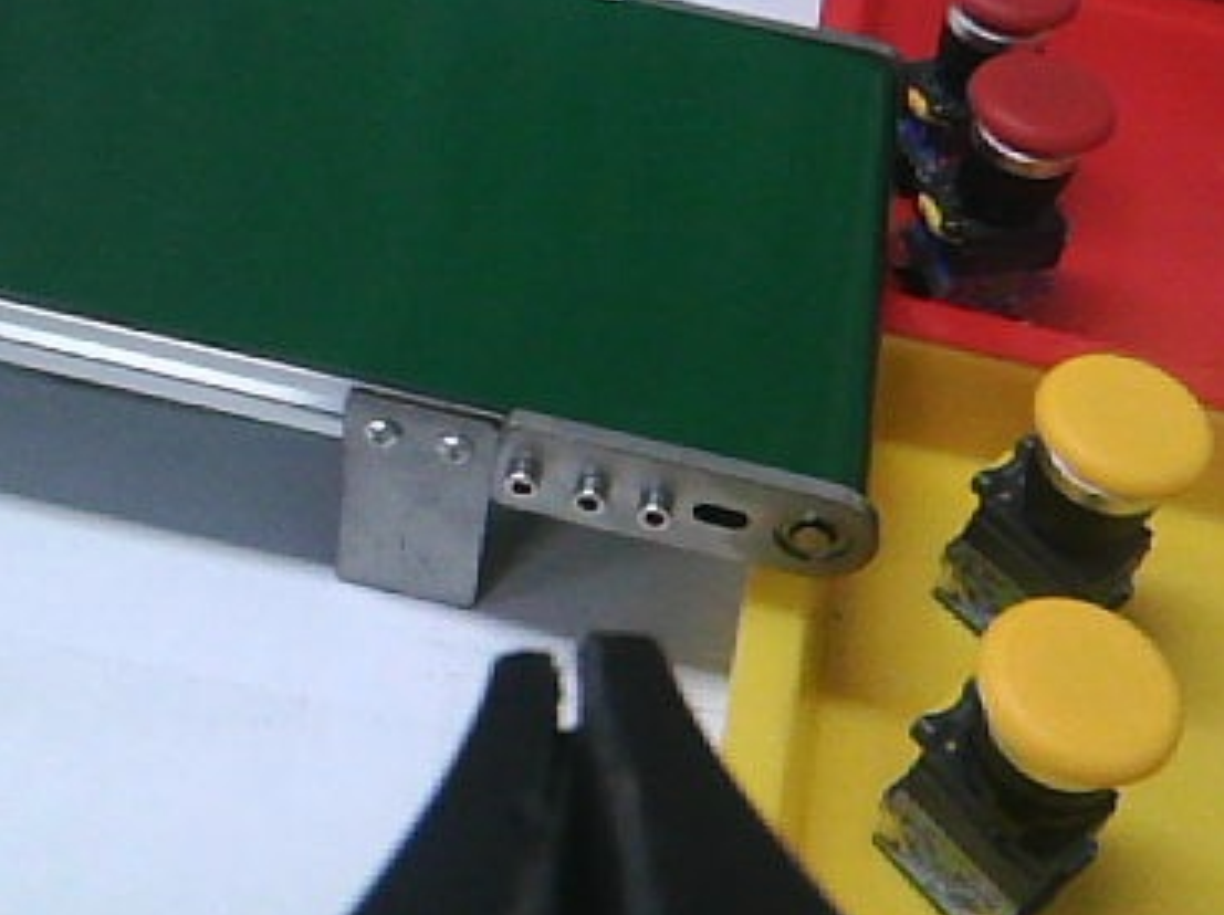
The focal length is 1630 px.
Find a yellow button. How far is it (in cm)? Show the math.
Position in the image: (1083, 697)
Edge pixels: (980, 692), (1179, 692)
Apparent span = 1179 - 980 = 199 px
True span: about 3.7 cm
Depth = focal length * true span / apparent span = 1630 * 3.7 / 199 = 30.3 cm
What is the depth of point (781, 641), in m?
0.355
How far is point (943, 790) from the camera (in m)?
0.331
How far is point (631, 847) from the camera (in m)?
0.085
